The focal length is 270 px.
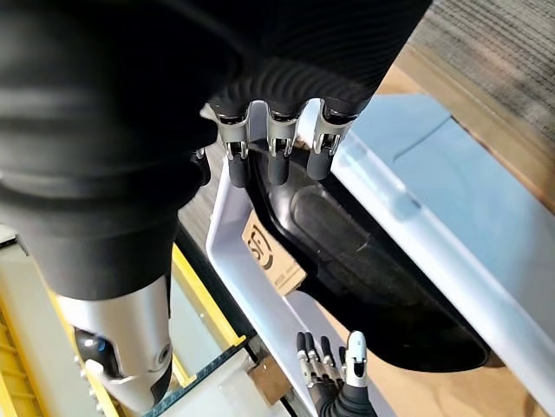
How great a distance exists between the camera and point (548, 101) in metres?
0.40

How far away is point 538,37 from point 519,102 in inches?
3.56

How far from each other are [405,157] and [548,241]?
17.9cm

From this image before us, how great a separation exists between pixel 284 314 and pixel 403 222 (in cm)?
35.9

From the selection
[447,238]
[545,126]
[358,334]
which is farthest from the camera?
[545,126]

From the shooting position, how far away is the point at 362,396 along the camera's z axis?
0.909 ft

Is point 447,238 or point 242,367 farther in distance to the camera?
point 242,367

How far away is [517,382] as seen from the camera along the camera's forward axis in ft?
0.86

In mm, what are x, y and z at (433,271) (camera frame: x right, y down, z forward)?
(121, 35, 196)

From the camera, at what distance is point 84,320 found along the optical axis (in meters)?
0.06

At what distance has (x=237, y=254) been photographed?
53.5 centimetres

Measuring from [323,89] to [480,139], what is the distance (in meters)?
0.41

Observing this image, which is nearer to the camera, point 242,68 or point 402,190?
point 242,68

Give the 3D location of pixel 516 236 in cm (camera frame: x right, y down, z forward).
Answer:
(23.9, 1.3, 25.7)

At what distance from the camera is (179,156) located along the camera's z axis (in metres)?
0.06

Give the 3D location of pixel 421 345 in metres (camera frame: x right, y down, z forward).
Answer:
(0.175, 0.137, 0.306)

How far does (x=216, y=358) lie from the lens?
1.36 meters

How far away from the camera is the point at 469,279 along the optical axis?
19.0 cm

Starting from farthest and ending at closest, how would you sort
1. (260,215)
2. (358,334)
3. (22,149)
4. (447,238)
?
(260,215) → (358,334) → (447,238) → (22,149)

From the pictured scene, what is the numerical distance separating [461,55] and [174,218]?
0.59 meters

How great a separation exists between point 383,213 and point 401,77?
0.30m

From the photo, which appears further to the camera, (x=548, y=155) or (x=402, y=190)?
(x=548, y=155)

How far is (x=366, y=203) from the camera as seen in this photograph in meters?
0.21
